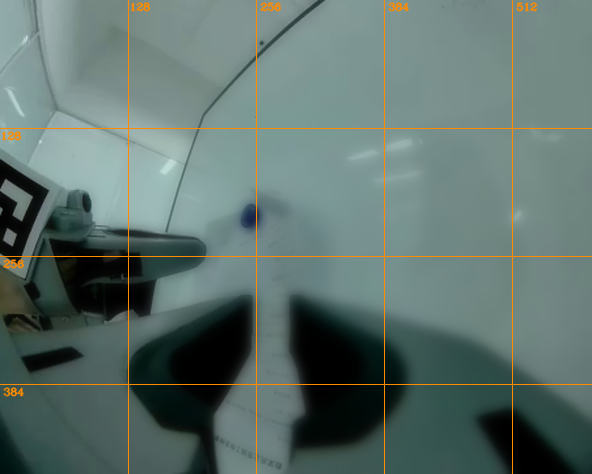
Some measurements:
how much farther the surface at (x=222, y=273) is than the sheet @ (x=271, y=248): 2.1 in
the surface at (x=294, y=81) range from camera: 9.1 in
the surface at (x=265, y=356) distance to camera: 6.5 in
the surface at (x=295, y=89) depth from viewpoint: 8.8 in
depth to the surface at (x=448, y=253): 3.8 in
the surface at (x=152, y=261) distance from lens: 5.1 in
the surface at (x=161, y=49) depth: 60.8 in
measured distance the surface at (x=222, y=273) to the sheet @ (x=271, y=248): 3.8 in
